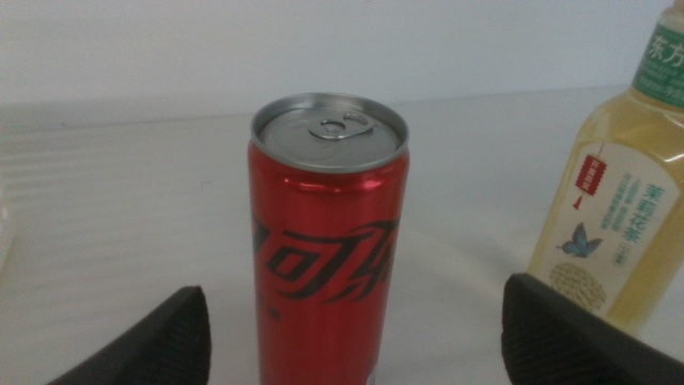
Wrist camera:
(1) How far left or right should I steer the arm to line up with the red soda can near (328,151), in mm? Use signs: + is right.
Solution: -8
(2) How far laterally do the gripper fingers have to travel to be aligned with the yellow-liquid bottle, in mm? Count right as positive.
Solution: +124
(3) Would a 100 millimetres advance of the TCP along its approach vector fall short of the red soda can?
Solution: no
